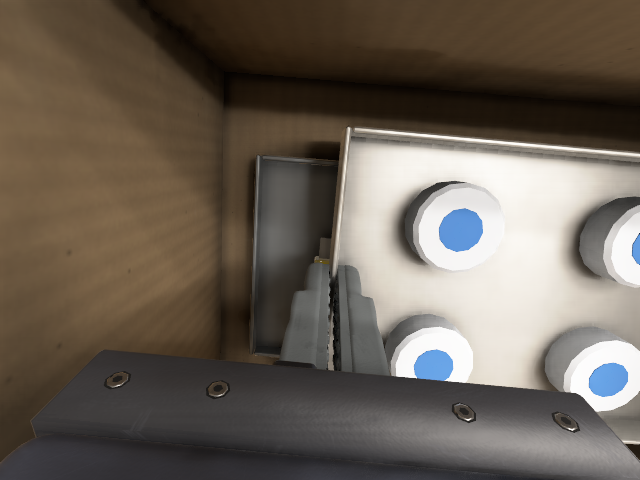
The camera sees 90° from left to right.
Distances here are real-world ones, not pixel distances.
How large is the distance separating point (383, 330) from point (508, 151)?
0.109m

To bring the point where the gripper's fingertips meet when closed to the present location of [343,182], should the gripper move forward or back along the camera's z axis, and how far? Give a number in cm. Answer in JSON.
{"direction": "back", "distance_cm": 2.3}

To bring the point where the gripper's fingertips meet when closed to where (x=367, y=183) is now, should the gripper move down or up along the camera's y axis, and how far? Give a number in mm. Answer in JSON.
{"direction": "up", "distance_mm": 48}

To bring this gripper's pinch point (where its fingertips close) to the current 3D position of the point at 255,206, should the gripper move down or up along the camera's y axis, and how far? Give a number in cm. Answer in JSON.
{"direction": "up", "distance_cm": 3.9}

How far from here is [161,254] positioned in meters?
0.121

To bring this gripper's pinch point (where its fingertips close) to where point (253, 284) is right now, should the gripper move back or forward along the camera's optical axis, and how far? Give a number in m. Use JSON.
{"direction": "forward", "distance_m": 0.023}

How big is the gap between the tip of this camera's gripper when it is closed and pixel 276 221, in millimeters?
50

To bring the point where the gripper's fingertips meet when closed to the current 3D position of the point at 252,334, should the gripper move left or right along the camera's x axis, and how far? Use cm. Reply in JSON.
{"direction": "left", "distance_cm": 4.6}

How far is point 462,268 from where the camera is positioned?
5.84 inches

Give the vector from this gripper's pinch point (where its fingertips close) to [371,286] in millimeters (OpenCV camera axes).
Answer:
(21, 3, 7)

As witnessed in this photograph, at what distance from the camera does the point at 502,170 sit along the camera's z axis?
156 millimetres

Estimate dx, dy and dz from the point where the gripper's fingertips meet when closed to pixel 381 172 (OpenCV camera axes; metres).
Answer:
(0.024, -0.054, -0.007)

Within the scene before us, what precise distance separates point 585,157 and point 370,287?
12.1 centimetres

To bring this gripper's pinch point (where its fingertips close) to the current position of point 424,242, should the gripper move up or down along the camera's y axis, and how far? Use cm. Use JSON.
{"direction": "up", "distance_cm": 2.0}

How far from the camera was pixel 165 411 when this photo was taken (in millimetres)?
60

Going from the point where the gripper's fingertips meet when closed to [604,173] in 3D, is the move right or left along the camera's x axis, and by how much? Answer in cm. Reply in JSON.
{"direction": "right", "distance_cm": 13.2}

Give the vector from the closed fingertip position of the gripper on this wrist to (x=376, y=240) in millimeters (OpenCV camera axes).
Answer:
(23, -21, 1)

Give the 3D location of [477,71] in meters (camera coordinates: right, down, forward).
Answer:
(0.066, -0.070, 0.135)

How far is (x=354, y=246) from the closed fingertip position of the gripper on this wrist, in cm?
2.1

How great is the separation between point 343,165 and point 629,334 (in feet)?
0.606
